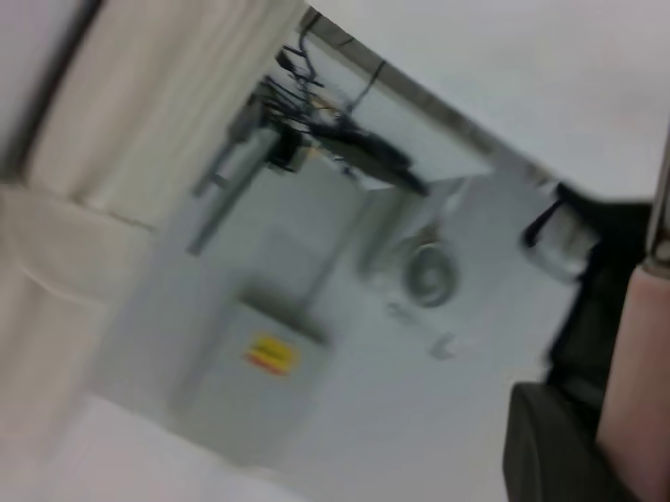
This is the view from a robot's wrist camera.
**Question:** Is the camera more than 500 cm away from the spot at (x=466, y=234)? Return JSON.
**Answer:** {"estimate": false}

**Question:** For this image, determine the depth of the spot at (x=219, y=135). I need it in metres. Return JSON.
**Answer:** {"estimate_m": 0.755}

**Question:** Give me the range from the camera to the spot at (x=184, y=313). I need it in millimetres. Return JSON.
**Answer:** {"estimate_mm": 3006}

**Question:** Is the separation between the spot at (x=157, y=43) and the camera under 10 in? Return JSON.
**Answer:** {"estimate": false}

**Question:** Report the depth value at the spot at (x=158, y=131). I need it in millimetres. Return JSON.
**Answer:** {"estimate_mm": 689}

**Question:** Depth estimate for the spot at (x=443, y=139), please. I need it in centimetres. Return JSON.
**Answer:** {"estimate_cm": 120.9}

